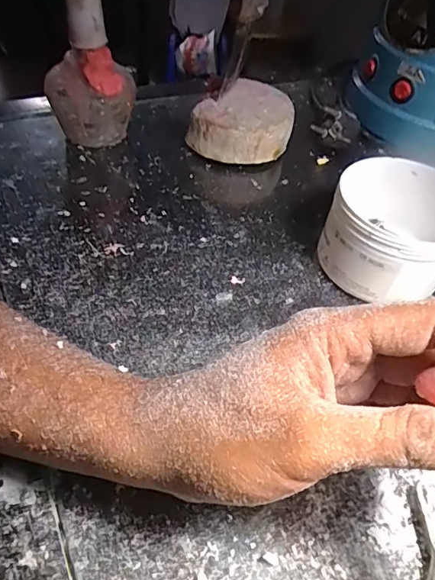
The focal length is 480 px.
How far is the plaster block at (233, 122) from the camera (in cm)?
43.4
